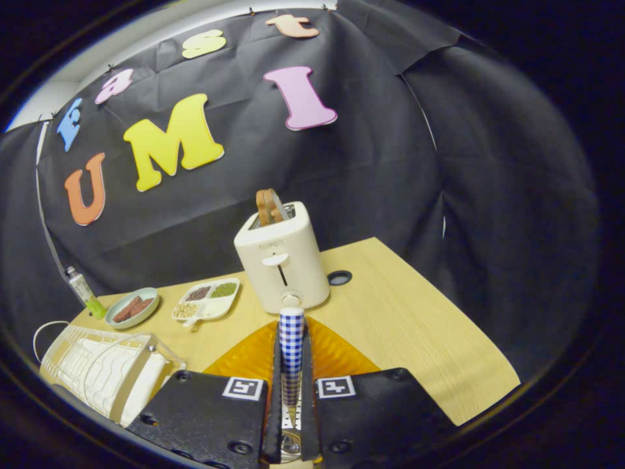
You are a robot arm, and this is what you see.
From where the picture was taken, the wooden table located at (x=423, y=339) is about 9 inches away.
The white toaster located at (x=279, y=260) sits 11 inches from the camera.
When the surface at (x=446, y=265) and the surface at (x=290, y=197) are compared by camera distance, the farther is the surface at (x=446, y=265).
